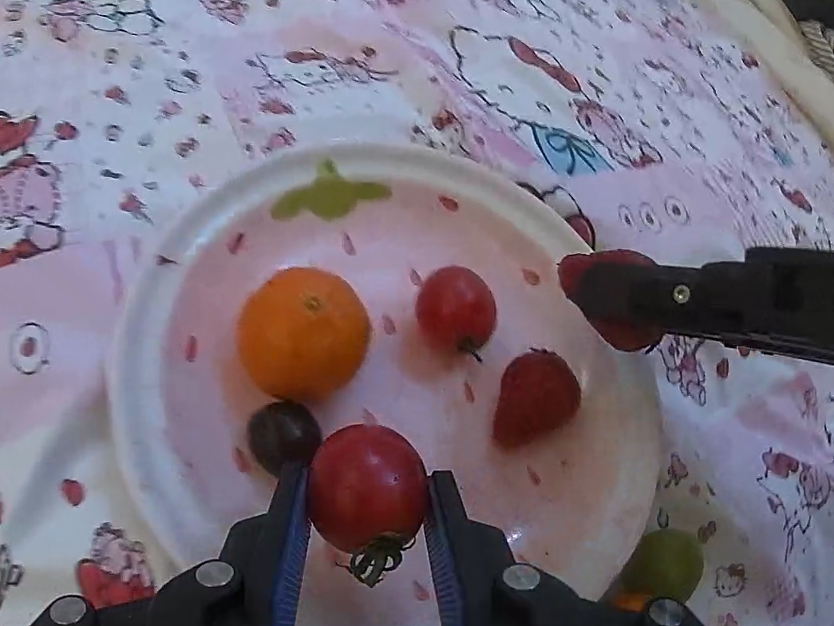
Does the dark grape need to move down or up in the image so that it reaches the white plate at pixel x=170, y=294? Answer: up
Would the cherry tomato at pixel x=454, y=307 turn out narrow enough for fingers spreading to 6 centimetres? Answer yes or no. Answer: yes
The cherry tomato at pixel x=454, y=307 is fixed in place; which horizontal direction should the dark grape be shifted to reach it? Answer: right
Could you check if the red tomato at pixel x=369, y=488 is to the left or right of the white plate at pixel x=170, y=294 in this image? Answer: right
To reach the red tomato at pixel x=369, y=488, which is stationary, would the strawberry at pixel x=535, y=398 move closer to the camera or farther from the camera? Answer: closer
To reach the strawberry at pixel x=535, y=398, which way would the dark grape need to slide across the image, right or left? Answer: right
